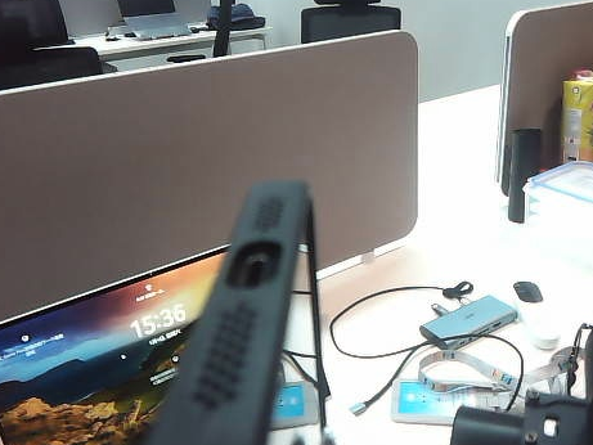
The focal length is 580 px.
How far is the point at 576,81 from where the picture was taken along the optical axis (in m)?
0.965

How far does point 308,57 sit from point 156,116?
0.683 feet

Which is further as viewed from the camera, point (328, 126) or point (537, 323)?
point (328, 126)

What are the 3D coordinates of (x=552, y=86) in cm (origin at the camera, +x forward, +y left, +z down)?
(100.1, -45.0, -23.9)

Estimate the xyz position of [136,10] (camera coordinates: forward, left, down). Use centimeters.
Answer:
(416.3, 109.0, -145.6)

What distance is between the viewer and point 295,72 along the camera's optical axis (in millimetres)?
746

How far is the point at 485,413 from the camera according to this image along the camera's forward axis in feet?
0.916

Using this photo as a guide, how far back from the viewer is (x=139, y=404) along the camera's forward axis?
0.556 m

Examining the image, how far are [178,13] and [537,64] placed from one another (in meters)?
3.785

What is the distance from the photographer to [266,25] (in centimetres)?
469.1

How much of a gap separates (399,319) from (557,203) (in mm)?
300

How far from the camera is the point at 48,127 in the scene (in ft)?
2.056

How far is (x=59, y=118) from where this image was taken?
0.629 m

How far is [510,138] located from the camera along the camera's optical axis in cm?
99.0

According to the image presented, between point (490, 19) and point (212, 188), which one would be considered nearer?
point (212, 188)

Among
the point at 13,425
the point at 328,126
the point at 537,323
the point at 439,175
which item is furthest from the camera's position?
the point at 439,175

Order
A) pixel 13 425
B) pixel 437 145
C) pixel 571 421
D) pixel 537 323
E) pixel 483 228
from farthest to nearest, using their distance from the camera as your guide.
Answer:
pixel 437 145, pixel 483 228, pixel 537 323, pixel 13 425, pixel 571 421

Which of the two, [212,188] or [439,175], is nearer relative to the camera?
[212,188]

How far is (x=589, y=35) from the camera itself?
1008mm

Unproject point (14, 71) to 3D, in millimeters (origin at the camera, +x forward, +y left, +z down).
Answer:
(1812, 826, -446)

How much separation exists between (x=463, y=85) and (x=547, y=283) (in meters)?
2.334

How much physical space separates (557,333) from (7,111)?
644 mm

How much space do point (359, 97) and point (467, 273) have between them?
311 millimetres
